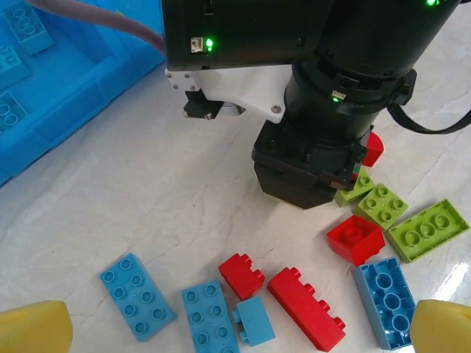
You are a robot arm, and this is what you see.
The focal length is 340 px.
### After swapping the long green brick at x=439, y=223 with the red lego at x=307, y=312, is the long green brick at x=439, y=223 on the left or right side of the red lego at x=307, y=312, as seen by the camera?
left

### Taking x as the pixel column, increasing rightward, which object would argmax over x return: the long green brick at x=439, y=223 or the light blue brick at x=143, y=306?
the long green brick

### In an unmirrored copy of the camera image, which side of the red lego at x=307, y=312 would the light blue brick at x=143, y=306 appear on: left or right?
left

